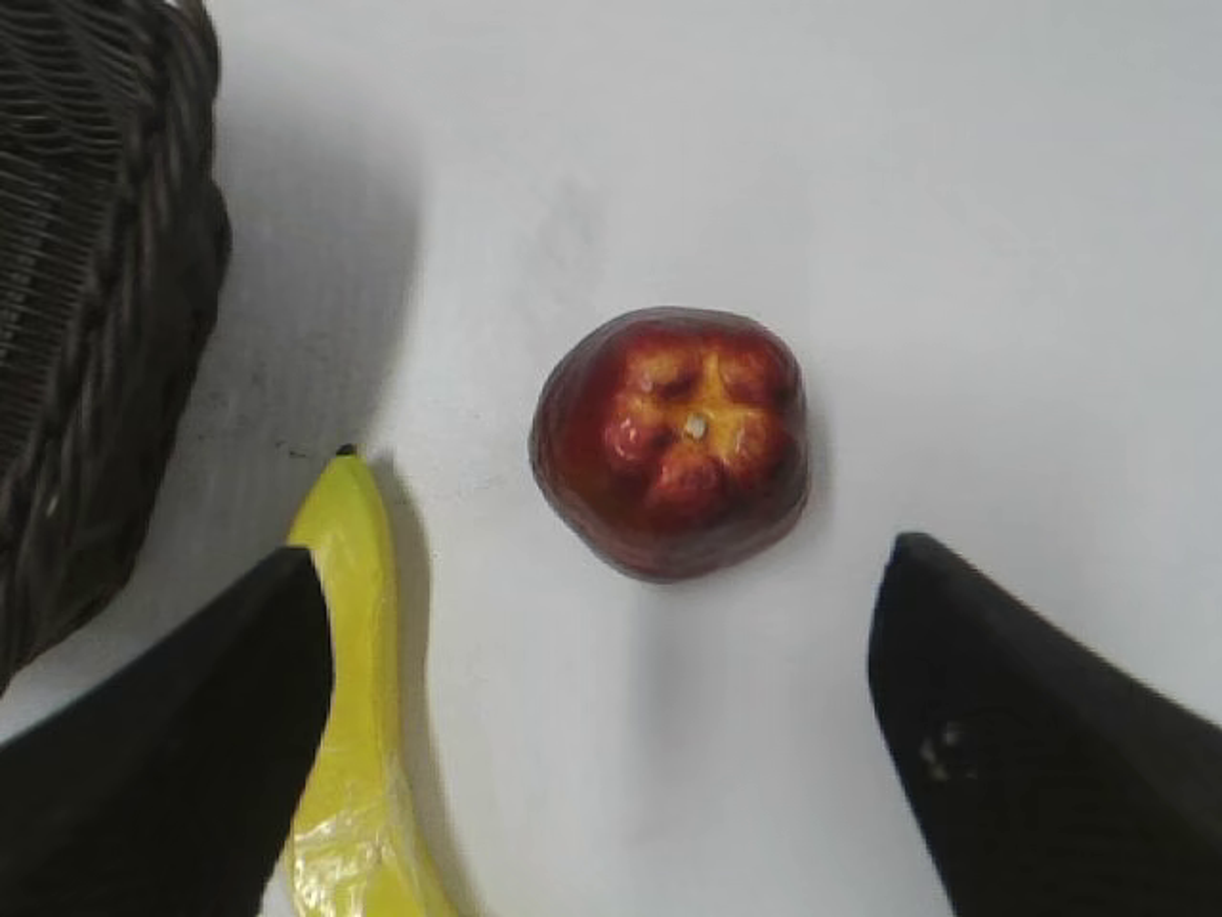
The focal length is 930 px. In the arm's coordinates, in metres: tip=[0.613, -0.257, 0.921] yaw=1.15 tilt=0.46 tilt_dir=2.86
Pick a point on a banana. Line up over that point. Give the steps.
Banana: at (361, 709)
Where the gripper would land: (626, 550)
Offset right in the picture ≈ -0.067 m
Offset up in the picture ≈ -0.042 m
Picture right, in the arm's axes = (cos(yaw), sin(yaw)) = (cos(1.15), sin(1.15)) = (0.408, 0.913)
Picture up, in the arm's axes = (-sin(yaw), cos(yaw)) = (-0.913, 0.408)
Move = offset right × picture right + offset up × picture up = -0.067 × (0.408, 0.913) + (-0.042) × (-0.913, 0.408) = (0.011, -0.078) m
Target = tip + move = (0.613, -0.257) + (0.011, -0.078) = (0.624, -0.335) m
Distance to move = √(0.011² + (-0.078)²) = 0.079 m
Lined up before moving (within 0.02 m)? 0.079 ≥ 0.02, so no
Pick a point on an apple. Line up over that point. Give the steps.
Apple: at (671, 442)
Where the gripper would land: (626, 550)
Offset right in the picture ≈ 0.010 m
Offset up in the picture ≈ 0.024 m
Picture right, in the arm's axes = (cos(yaw), sin(yaw)) = (cos(1.15), sin(1.15)) = (0.408, 0.913)
Picture up, in the arm's axes = (-sin(yaw), cos(yaw)) = (-0.913, 0.408)
Move = offset right × picture right + offset up × picture up = 0.010 × (0.408, 0.913) + 0.024 × (-0.913, 0.408) = (-0.018, 0.019) m
Target = tip + move = (0.613, -0.257) + (-0.018, 0.019) = (0.595, -0.238) m
Distance to move = √((-0.018)² + 0.019²) = 0.026 m
Lined up before moving (within 0.02 m)? 0.026 ≥ 0.02, so no
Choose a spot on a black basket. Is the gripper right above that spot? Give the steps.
Black basket: at (86, 304)
Where the gripper would land: (626, 550)
Offset right in the picture ≈ -0.094 m
Offset up in the picture ≈ 0.049 m
Picture right, in the arm's axes = (cos(yaw), sin(yaw)) = (cos(1.15), sin(1.15)) = (0.408, 0.913)
Picture up, in the arm's axes = (-sin(yaw), cos(yaw)) = (-0.913, 0.408)
Move = offset right × picture right + offset up × picture up = -0.094 × (0.408, 0.913) + 0.049 × (-0.913, 0.408) = (-0.083, -0.066) m
Target = tip + move = (0.613, -0.257) + (-0.083, -0.066) = (0.530, -0.323) m
Distance to move = √((-0.083)² + (-0.066)²) = 0.106 m
Lined up (within 0.02 m)? 0.106 ≥ 0.02, so no
